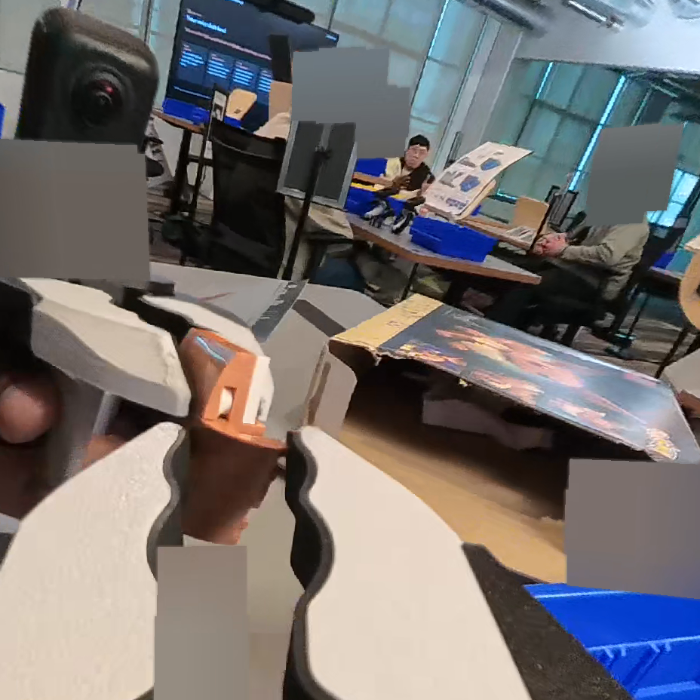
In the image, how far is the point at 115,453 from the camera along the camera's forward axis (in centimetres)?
10.6

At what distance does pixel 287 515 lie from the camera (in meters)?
0.36

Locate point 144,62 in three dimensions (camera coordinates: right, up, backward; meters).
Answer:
(-0.076, 0.098, -0.232)

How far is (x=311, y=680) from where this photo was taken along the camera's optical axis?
0.216 feet

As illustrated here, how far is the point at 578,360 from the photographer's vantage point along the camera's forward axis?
0.63 metres

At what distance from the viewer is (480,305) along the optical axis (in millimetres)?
4254

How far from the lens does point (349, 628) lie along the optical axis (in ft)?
0.25

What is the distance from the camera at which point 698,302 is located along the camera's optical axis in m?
0.55

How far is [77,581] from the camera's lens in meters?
0.07

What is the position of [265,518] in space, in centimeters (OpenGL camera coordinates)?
(-5.1, -10.3, -34.8)

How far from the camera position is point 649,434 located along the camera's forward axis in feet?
1.53
